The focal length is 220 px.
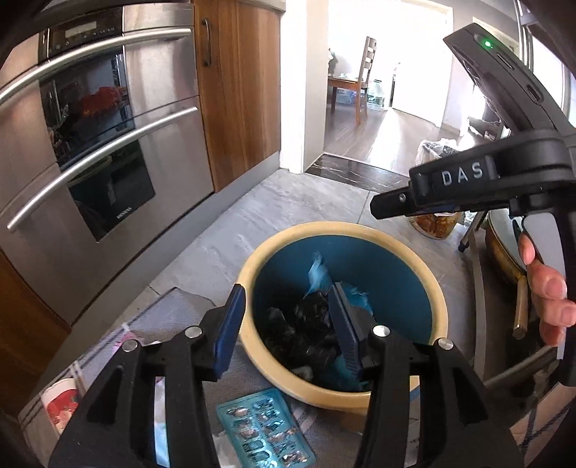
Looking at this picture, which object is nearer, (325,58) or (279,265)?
(279,265)

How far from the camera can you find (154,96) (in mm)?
356

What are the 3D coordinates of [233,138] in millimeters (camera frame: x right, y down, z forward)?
(-165, -320, 658)

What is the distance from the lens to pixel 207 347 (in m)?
0.069

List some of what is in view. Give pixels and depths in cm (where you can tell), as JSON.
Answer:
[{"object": "paper cup", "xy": [59, 403]}, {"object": "black plastic bag", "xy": [306, 331]}, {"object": "steel double oven", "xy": [90, 144]}, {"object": "crumpled blue bag", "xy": [319, 274]}, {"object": "grey mat", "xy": [173, 310], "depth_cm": 25.1}, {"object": "blister pack", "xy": [263, 432]}]

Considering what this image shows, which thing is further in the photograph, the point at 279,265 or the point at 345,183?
the point at 345,183

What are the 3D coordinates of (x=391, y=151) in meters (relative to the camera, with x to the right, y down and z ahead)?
(0.721, -0.574, 1.292)

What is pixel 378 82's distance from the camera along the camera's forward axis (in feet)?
7.398

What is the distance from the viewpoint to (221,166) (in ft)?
2.185

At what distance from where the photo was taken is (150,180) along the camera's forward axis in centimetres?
44.7

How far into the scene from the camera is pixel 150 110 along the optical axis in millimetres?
366

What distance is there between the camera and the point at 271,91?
28.70 inches

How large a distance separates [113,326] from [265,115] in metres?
0.870

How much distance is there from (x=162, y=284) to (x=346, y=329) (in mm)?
602

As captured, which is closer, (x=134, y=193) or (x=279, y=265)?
(x=279, y=265)

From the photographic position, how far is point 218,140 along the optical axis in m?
0.604

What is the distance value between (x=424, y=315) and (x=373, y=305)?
12.5cm

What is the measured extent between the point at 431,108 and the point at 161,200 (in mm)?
3628
